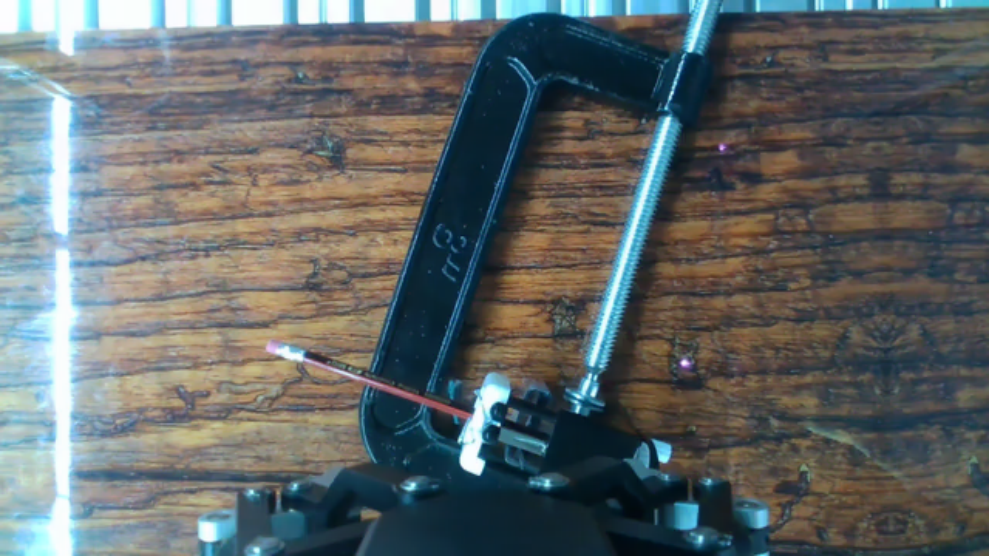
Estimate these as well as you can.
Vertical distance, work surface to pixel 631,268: 17 mm
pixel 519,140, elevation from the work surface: 16 mm
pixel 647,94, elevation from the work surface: 16 mm
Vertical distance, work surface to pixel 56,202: 0 mm
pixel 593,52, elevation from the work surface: 16 mm
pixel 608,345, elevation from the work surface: 17 mm
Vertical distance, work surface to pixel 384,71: 0 mm
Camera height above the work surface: 418 mm
